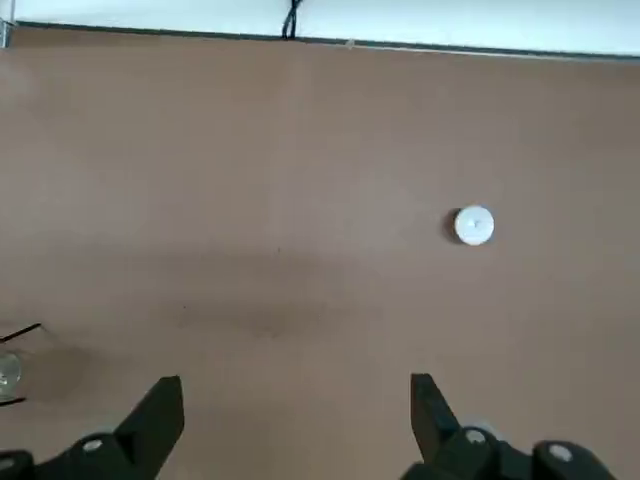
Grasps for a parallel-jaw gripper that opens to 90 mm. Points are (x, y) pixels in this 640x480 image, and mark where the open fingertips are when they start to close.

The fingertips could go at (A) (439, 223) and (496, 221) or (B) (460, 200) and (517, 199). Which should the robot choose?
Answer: A

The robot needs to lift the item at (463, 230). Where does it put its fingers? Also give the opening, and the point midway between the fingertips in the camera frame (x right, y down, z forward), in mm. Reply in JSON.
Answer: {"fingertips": [[465, 200], [470, 250]], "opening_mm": 71, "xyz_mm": [206, -22, 542]}

